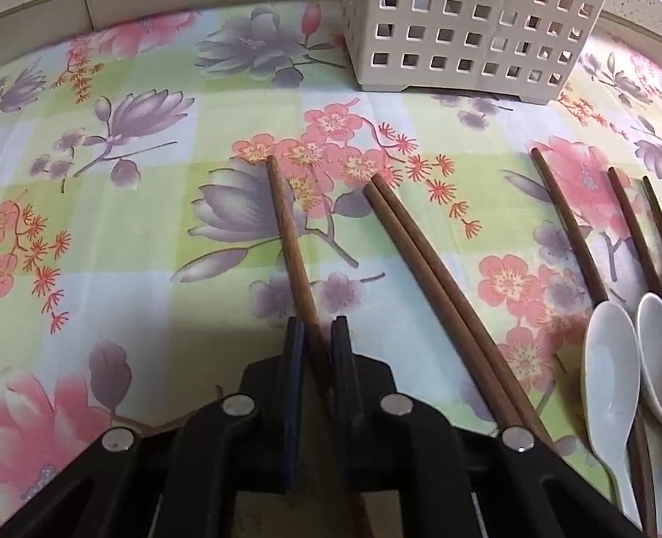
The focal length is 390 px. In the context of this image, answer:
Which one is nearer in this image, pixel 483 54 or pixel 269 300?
pixel 269 300

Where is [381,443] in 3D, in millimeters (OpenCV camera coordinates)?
(11, 37, 76)

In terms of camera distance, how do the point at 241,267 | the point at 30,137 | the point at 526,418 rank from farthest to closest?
the point at 30,137 > the point at 241,267 > the point at 526,418

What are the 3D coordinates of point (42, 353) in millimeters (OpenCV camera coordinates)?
(-112, 36, 121)

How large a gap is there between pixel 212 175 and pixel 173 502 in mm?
144

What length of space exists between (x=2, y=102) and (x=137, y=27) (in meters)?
0.12

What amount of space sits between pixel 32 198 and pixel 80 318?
8.2cm

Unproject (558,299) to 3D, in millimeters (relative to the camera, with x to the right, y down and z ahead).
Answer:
(98, 15, 149)

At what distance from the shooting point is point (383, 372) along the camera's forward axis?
0.10 m

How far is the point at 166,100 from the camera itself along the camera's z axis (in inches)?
7.67

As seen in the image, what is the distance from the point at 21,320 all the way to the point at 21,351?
0.047 ft

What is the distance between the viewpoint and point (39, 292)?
133mm

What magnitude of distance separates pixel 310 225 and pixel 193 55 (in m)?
0.16

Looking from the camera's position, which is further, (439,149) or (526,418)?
(439,149)

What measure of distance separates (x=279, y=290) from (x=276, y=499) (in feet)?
0.24

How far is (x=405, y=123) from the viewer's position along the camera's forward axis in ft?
0.64

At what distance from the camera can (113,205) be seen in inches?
6.19

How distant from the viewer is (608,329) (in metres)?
0.12

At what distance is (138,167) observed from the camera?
0.17 meters

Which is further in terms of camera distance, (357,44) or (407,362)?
(357,44)

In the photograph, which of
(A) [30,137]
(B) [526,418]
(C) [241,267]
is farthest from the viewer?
(A) [30,137]

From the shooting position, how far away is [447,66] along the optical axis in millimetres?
193

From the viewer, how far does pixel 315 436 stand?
0.390ft
